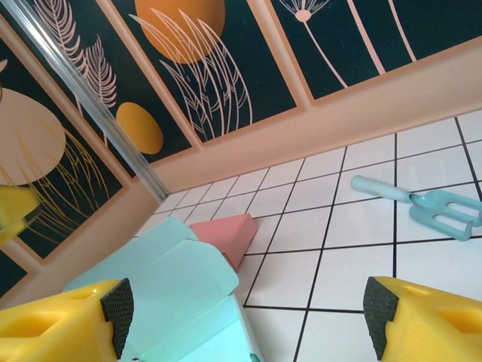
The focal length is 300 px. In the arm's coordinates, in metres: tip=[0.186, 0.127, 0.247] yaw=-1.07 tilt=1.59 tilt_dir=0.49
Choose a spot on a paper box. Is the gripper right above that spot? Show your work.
Paper box: pixel (188, 320)
Where the gripper would land: below the image
Error right in the image ≈ -0.189 m
Error up in the image ≈ 0.206 m
Image right, in the arm's axes = (cos(yaw), sin(yaw)) = (cos(-1.07), sin(-1.07)) = (0.480, -0.877)
Image up, in the arm's axes = (-sin(yaw), cos(yaw)) = (0.877, 0.480)
Move = error right * image right + error up * image up = -0.189 * (0.480, -0.877) + 0.206 * (0.877, 0.480) = (0.090, 0.265) m
Goal = tip + move = (0.186, 0.127) + (0.090, 0.265) = (0.276, 0.392) m
Length of the move = sqrt(0.090^2 + 0.265^2) = 0.280 m
Lined up (within 0.02 m)? 0.280 >= 0.02, so no
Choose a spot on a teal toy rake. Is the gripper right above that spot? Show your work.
Teal toy rake: pixel (431, 205)
Where the gripper would land: below the image
Error right in the image ≈ 0.156 m
Error up in the image ≈ 0.273 m
Image right, in the arm's axes = (cos(yaw), sin(yaw)) = (cos(-1.07), sin(-1.07)) = (0.480, -0.877)
Image up, in the arm's axes = (-sin(yaw), cos(yaw)) = (0.877, 0.480)
Move = error right * image right + error up * image up = 0.156 * (0.480, -0.877) + 0.273 * (0.877, 0.480) = (0.314, -0.006) m
Goal = tip + move = (0.186, 0.127) + (0.314, -0.006) = (0.500, 0.121) m
Length of the move = sqrt(0.314^2 + (-0.006)^2) = 0.314 m
Lined up (within 0.02 m)? 0.314 >= 0.02, so no
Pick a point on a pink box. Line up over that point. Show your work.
Pink box: pixel (231, 234)
Where the gripper would land: below the image
Error right in the image ≈ -0.130 m
Error up in the image ≈ 0.361 m
Image right, in the arm's axes = (cos(yaw), sin(yaw)) = (cos(-1.07), sin(-1.07)) = (0.480, -0.877)
Image up, in the arm's axes = (-sin(yaw), cos(yaw)) = (0.877, 0.480)
Move = error right * image right + error up * image up = -0.130 * (0.480, -0.877) + 0.361 * (0.877, 0.480) = (0.254, 0.287) m
Goal = tip + move = (0.186, 0.127) + (0.254, 0.287) = (0.440, 0.414) m
Length of the move = sqrt(0.254^2 + 0.287^2) = 0.383 m
Lined up already (within 0.02 m)? 0.383 >= 0.02, so no
